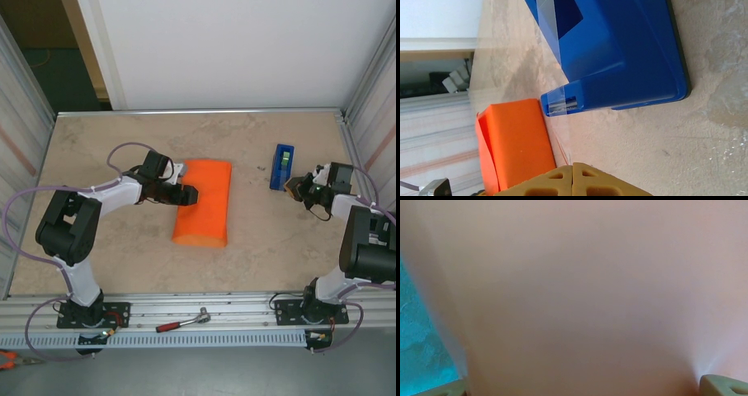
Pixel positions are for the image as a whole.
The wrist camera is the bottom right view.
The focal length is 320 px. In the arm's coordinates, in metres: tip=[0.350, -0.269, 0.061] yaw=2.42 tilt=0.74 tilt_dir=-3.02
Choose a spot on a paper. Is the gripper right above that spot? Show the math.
Paper: pixel (603, 247)
Going straight down, the gripper lands at: (586, 391)
Offset right in the image ≈ 0.005 m
Offset up in the image ≈ 0.044 m
Image right, in the arm's axes = (cos(yaw), sin(yaw)) = (cos(2.42), sin(2.42)) = (-0.751, 0.661)
Image up, in the arm's axes = (-sin(yaw), cos(yaw)) = (-0.661, -0.751)
Move = offset right × image right + offset up × image up = 0.005 × (-0.751, 0.661) + 0.044 × (-0.661, -0.751) = (-0.033, -0.030) m
New position = tip + move = (0.350, -0.269) + (-0.033, -0.030) = (0.317, -0.299) m
Distance to move = √((-0.033)² + (-0.030)²) = 0.045 m
Lined up (within 0.02 m)? 0.045 ≥ 0.02, so no
